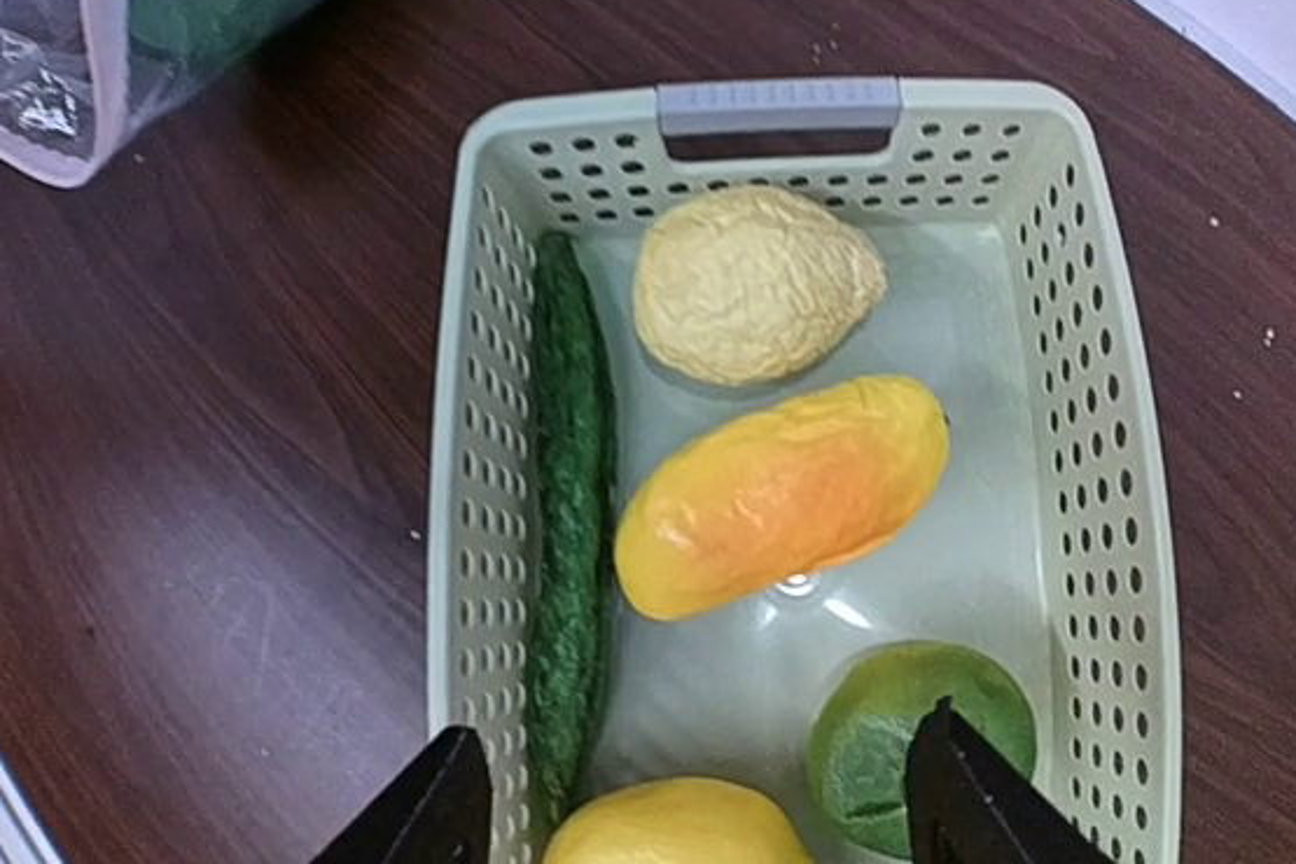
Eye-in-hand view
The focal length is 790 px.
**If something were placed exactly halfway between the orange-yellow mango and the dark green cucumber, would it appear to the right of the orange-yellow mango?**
no

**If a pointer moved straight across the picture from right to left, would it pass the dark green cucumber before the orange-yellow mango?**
no

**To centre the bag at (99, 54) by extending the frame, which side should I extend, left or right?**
left

